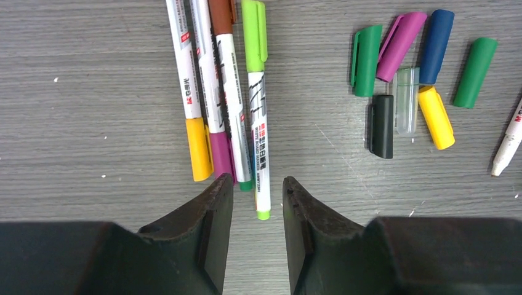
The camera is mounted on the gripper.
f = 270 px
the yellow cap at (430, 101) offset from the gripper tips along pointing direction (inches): 1.8
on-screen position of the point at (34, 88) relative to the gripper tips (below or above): above
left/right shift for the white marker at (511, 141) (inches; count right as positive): 6.7
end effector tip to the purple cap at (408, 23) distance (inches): 5.0
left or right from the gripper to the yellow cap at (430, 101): right
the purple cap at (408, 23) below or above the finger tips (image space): above
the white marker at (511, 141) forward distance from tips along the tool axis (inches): 1.4
